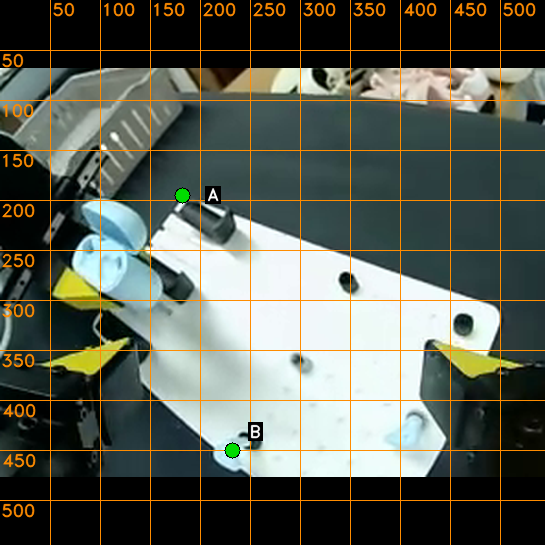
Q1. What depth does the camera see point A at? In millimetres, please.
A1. Roughly 392 millimetres

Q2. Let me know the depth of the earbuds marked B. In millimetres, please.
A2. Roughly 201 millimetres

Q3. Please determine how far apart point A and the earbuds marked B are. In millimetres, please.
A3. Roughly 272 millimetres

